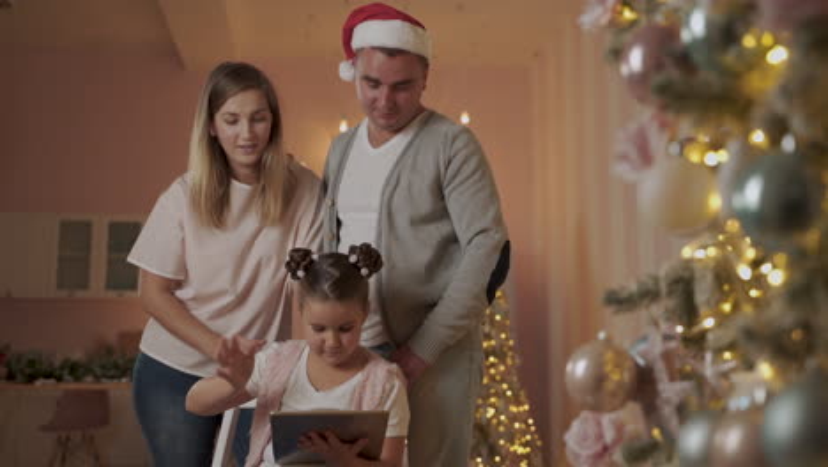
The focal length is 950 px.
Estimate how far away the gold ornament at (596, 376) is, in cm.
88.6
